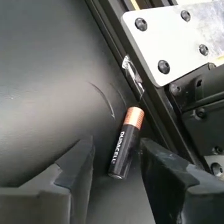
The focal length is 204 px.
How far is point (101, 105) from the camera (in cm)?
11.7
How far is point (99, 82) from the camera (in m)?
0.12
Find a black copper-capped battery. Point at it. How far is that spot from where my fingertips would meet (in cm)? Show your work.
Where the fingertips would meet: pixel (112, 147), depth: about 10.9 cm
Black copper-capped battery: pixel (123, 142), depth: about 10.7 cm
Ahead = object depth - fingertip depth = 10.7 - 10.9 = -0.2 cm
Right of the fingertips: about 0.6 cm
Down from the fingertips: about -0.3 cm
Distance = sqrt(ahead^2 + right^2 + down^2) = sqrt((-0.2)^2 + 0.6^2 + (-0.3)^2) = 0.7 cm
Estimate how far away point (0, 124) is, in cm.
9.1
